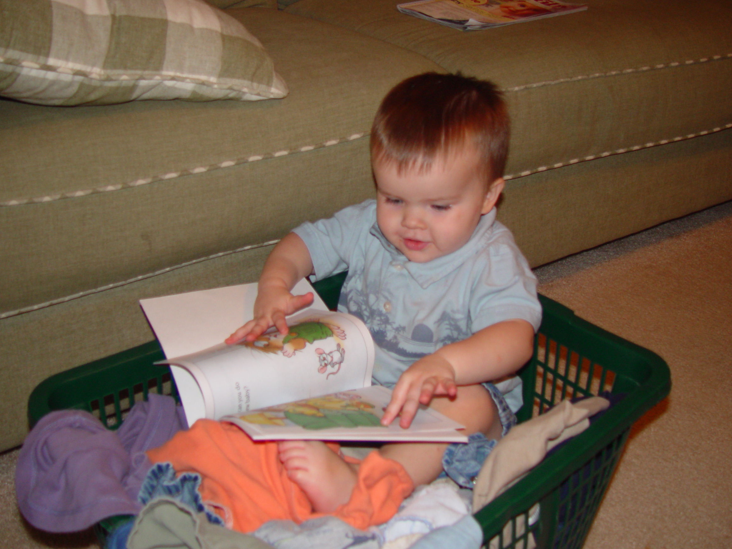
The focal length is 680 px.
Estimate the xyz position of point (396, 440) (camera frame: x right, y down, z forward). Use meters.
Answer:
(0.03, 0.14, 0.58)

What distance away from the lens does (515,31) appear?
1139 mm

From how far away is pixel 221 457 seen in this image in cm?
62

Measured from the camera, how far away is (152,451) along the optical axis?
2.11ft

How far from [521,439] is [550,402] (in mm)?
314

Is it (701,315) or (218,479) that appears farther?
(701,315)

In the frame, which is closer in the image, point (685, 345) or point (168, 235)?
point (168, 235)

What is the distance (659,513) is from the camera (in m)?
0.82

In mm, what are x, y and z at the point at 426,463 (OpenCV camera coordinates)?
(62, 194, 700)

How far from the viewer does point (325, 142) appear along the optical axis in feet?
2.84

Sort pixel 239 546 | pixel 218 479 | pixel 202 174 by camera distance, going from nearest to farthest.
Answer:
pixel 239 546 → pixel 218 479 → pixel 202 174

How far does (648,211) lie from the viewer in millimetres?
1306

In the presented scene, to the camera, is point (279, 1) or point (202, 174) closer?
point (202, 174)

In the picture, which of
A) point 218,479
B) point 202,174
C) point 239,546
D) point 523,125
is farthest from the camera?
point 523,125

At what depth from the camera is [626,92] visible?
1.10 meters

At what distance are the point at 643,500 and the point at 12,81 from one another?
86 cm

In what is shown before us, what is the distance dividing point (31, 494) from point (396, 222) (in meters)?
0.43

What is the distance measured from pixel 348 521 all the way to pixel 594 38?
0.89m

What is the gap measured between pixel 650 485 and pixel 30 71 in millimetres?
862

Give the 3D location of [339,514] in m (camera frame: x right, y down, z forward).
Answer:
(-0.02, 0.21, 0.61)

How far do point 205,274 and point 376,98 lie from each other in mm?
323

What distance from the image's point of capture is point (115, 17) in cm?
74

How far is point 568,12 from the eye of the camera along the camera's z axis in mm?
1222
